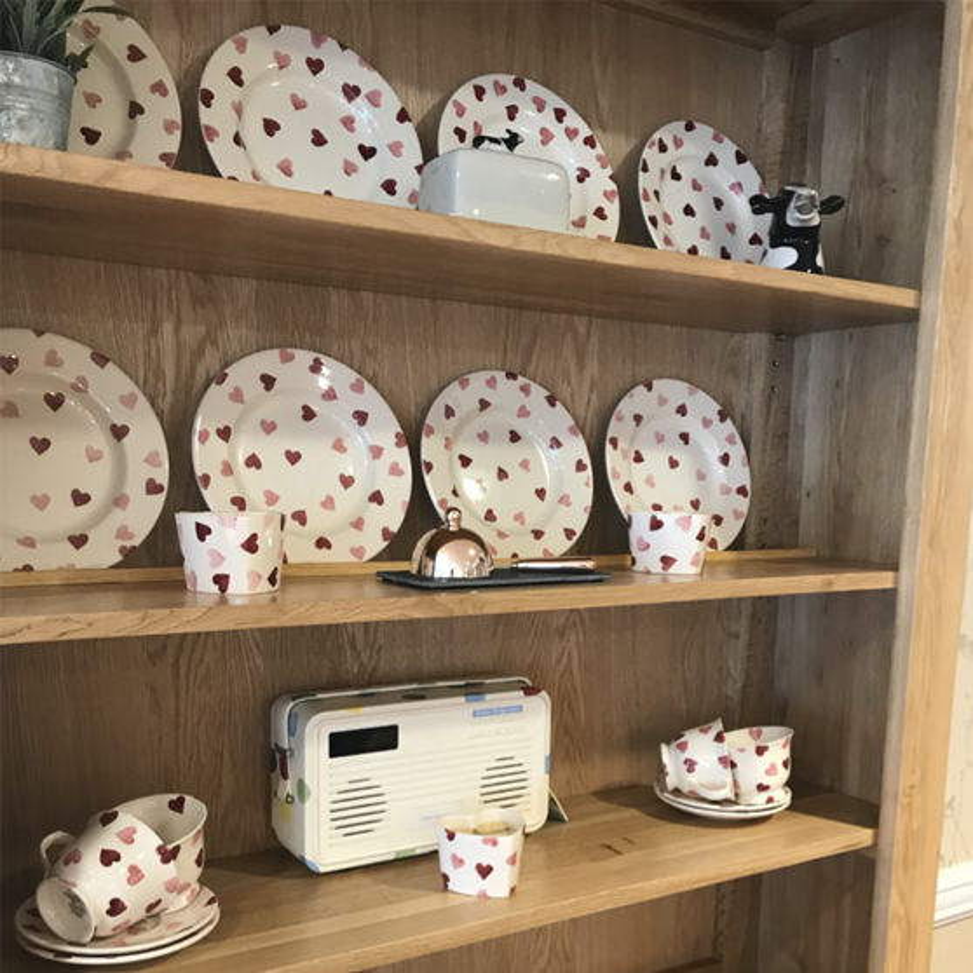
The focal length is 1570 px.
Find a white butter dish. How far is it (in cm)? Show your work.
Position in the image: (497, 189)
Edge pixels: (422, 176), (569, 199)
Size in pixels = √((569 - 422)² + (199 - 176)²) = 149 px
True size ≈ 14.2 cm
Depth = focal length · true size / size in pixels = 1570 · 14.2 / 149 = 149.6 cm
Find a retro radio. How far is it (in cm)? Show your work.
Position in the image: (403, 766)
Edge pixels: (274, 794), (546, 731)
Size in pixels = √((546 - 274)² + (794 - 731)²) = 279 px
True size ≈ 28.1 cm
Depth = focal length · true size / size in pixels = 1570 · 28.1 / 279 = 158.1 cm
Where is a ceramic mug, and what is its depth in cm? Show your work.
Position in the image: (105, 877)
Edge pixels: (37, 905), (164, 855)
Size in pixels = √((164 - 37)² + (905 - 855)²) = 136 px
True size ≈ 12.0 cm
Depth = focal length · true size / size in pixels = 1570 · 12.0 / 136 = 138.5 cm
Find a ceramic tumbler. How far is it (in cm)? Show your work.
Position in the image: (232, 551)
Edge pixels: (180, 546), (283, 555)
Size in pixels = √((283 - 180)² + (555 - 546)²) = 103 px
True size ≈ 9.2 cm
Depth = focal length · true size / size in pixels = 1570 · 9.2 / 103 = 140.2 cm
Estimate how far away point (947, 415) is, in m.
1.695
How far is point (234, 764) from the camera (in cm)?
160.1
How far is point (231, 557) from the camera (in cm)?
140.2
